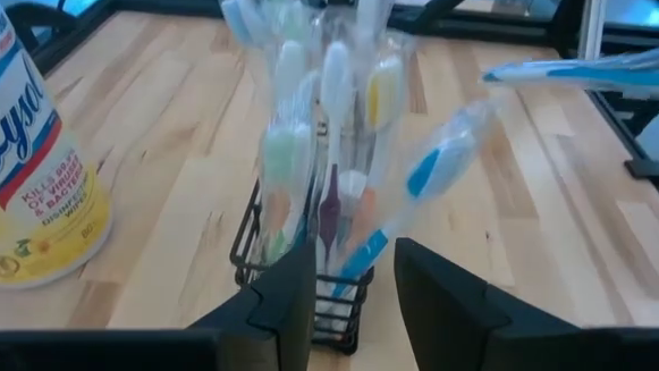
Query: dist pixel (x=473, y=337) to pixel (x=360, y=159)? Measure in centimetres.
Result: 11.8
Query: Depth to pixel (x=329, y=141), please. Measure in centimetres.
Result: 17.0
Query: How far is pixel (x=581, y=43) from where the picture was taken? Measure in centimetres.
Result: 53.7
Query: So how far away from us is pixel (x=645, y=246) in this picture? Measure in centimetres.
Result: 33.6
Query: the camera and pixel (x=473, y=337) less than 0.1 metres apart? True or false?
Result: true
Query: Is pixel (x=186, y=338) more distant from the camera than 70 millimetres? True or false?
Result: false
